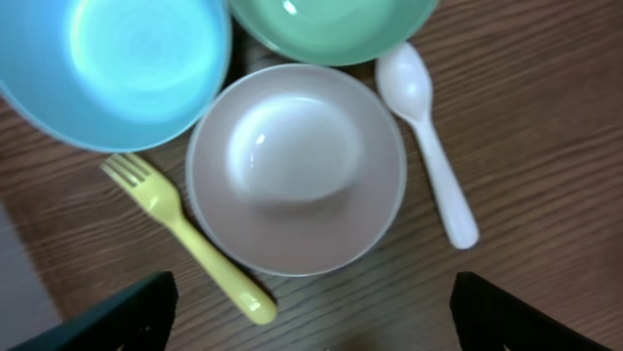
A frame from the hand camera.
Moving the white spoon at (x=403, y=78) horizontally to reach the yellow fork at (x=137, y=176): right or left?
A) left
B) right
A
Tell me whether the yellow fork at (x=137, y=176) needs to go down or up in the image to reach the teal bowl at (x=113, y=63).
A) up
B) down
A
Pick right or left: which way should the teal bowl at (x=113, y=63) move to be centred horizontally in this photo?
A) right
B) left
A
